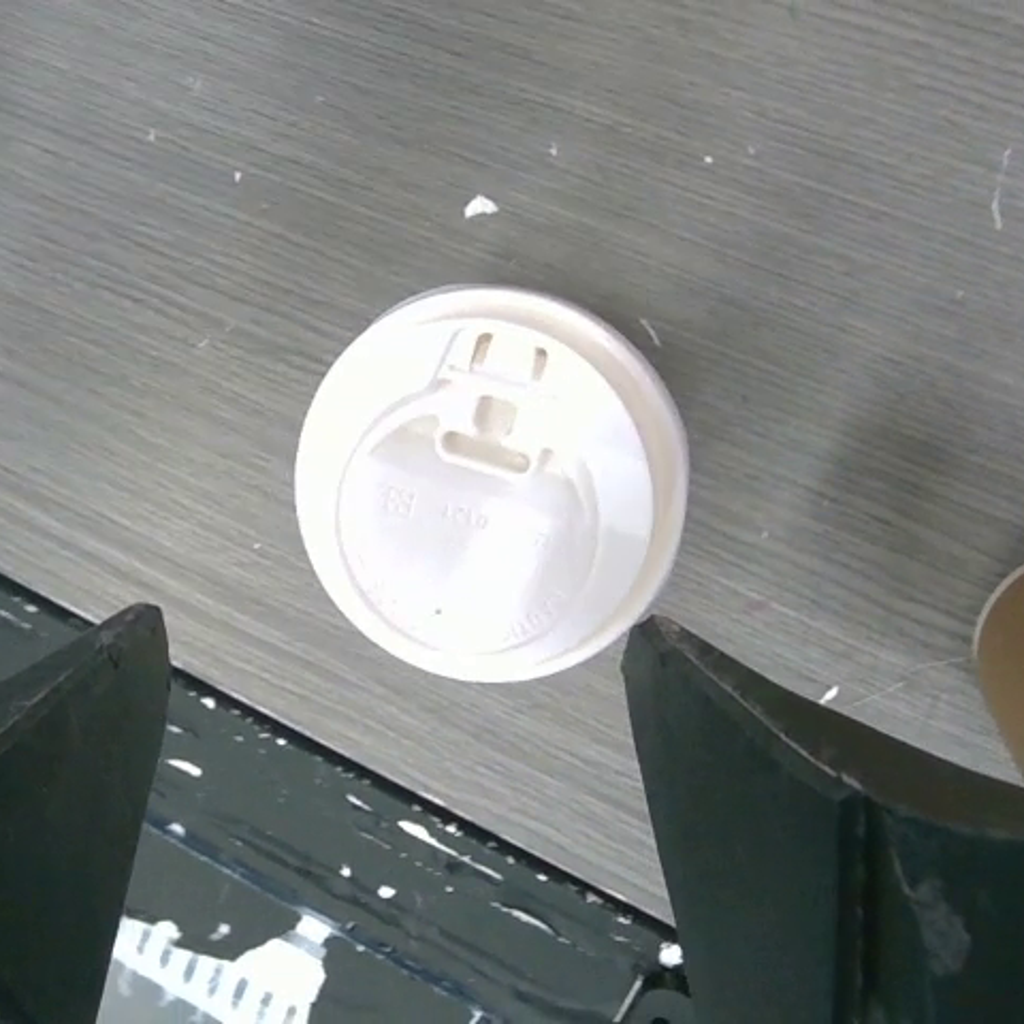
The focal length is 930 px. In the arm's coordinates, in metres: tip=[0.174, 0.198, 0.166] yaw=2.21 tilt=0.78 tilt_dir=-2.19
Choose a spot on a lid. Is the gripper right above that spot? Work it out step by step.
Lid: pixel (489, 474)
Spot straight below the gripper: (472, 572)
Gap right in the picture: about 0.003 m
Gap up in the picture: about 0.021 m
Picture right, in the arm's axes = (cos(yaw), sin(yaw)) = (cos(2.21), sin(2.21)) = (-0.597, 0.803)
Picture up, in the arm's axes = (-sin(yaw), cos(yaw)) = (-0.803, -0.597)
Move = gap right * picture right + gap up * picture up = 0.003 * (-0.597, 0.803) + 0.021 * (-0.803, -0.597) = (-0.019, -0.010) m
Goal = tip + move = (0.174, 0.198) + (-0.019, -0.010) = (0.155, 0.188) m
Distance to move = sqrt((-0.019)^2 + (-0.010)^2) = 0.021 m
Lined up (within 0.02 m)? 0.021 >= 0.02, so no
